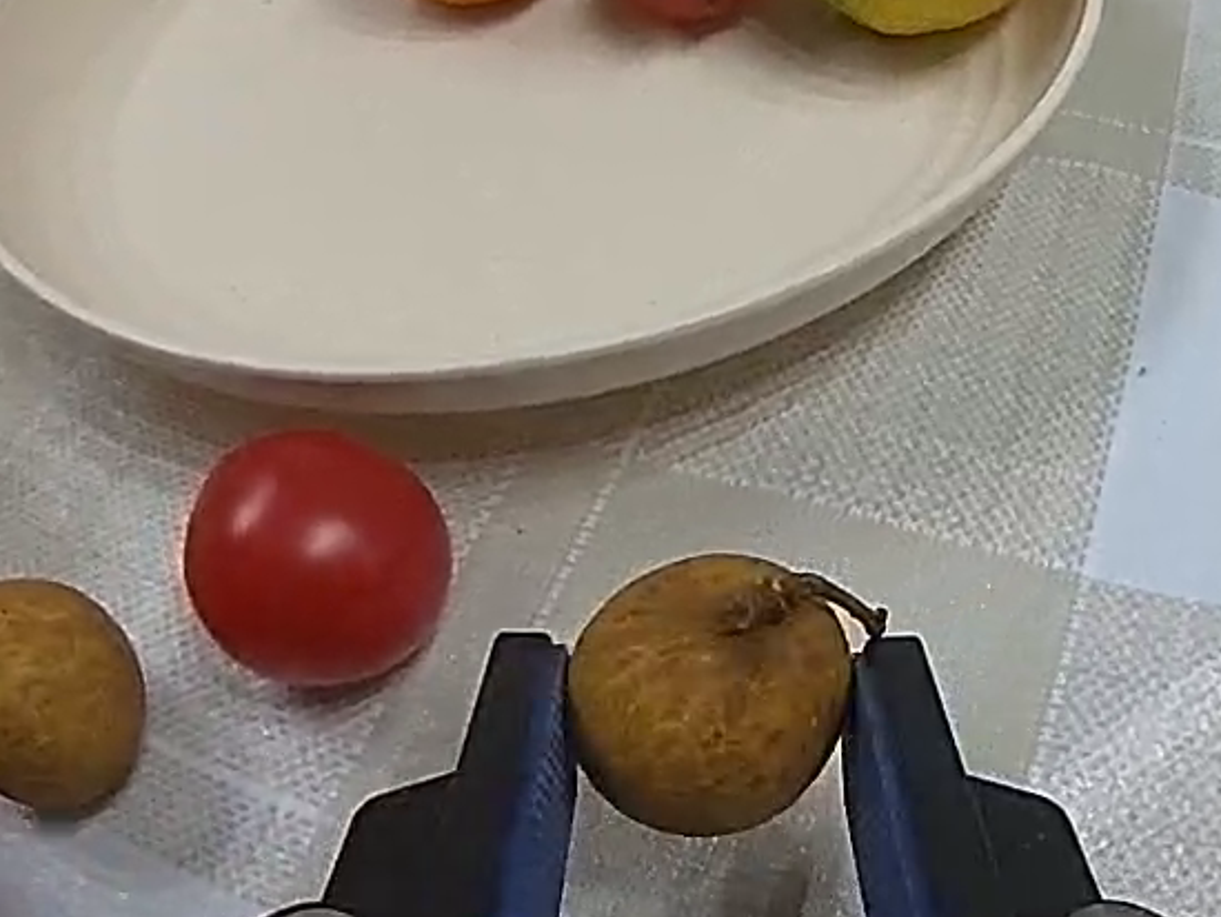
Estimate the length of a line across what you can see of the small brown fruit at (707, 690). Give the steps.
True span ≈ 2.5 cm
Edge pixels: (654, 828), (758, 559)
Span in the image = sqrt((758 - 654)^2 + (828 - 559)^2) = 288 px
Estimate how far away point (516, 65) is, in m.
0.23
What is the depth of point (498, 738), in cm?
10.0
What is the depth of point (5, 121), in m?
0.21
